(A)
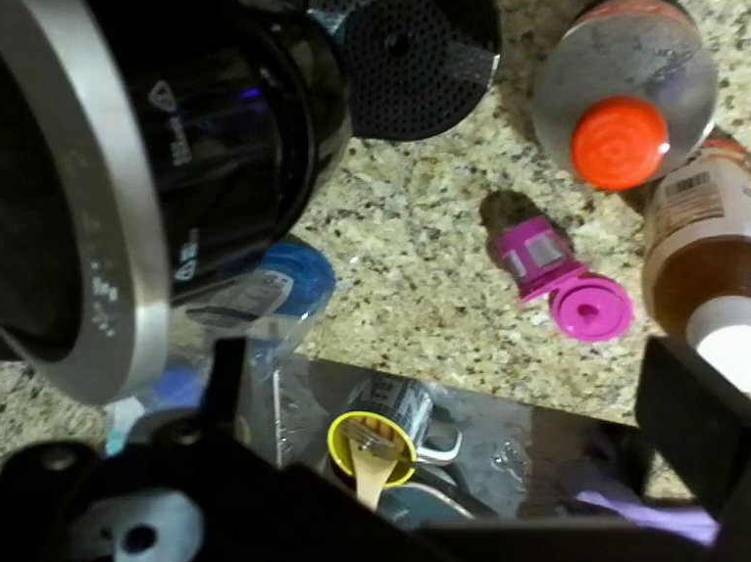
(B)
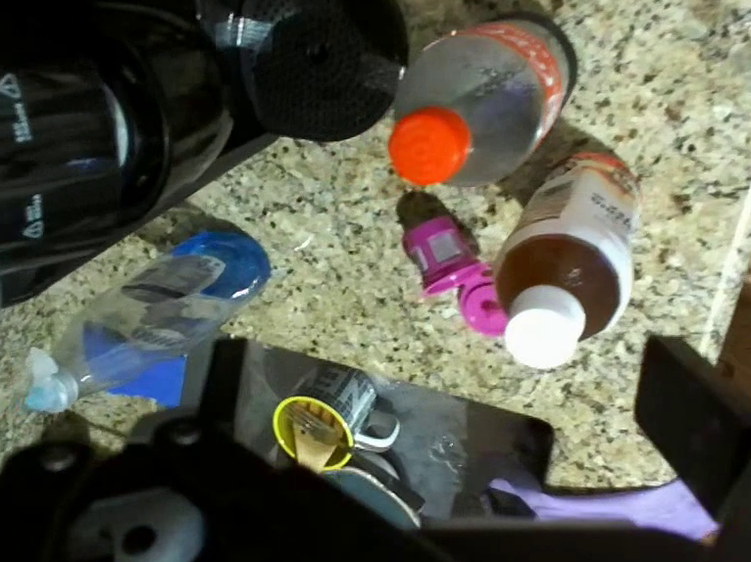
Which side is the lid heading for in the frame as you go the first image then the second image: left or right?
left

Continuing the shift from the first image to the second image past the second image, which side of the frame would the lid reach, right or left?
left

